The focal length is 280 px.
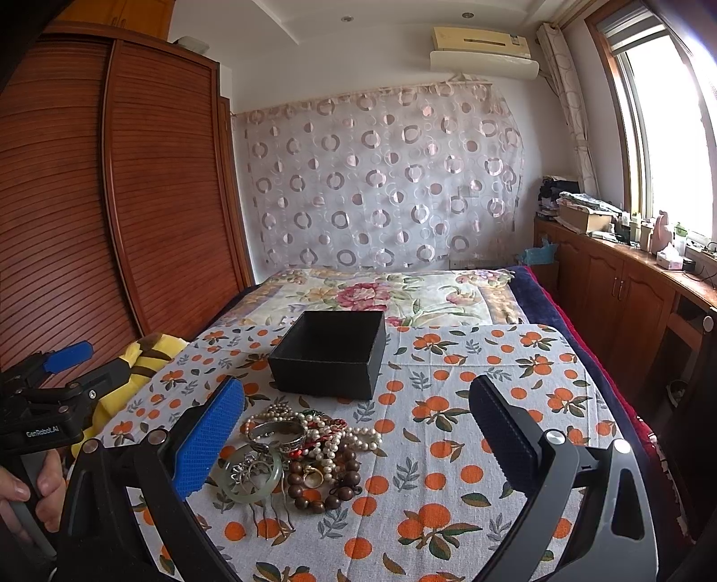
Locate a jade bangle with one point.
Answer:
[253,479]

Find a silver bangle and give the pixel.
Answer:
(276,431)

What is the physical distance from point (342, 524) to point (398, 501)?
0.170 feet

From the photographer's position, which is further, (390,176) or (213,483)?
(390,176)

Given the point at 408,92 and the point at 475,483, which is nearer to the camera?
the point at 475,483

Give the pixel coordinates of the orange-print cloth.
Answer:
[471,425]

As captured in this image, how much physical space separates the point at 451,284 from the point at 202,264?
120.3cm

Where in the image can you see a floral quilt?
(381, 296)

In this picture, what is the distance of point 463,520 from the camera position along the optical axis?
16.0 centimetres

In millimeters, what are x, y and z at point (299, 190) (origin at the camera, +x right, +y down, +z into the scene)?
(-484, -928, 2134)

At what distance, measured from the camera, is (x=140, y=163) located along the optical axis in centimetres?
70.5

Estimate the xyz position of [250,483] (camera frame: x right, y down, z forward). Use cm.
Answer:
(-10.5, 17.9, 21.5)

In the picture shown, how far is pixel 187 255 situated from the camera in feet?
3.436

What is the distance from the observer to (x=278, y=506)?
192 millimetres

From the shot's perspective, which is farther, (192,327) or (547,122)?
(547,122)

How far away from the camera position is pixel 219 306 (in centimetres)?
127.4

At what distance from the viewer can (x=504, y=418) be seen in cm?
7.5

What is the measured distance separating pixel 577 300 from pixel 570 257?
0.967ft

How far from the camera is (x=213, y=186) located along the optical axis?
1182 millimetres

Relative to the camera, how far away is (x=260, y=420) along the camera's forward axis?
11.68 inches

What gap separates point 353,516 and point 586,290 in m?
1.733
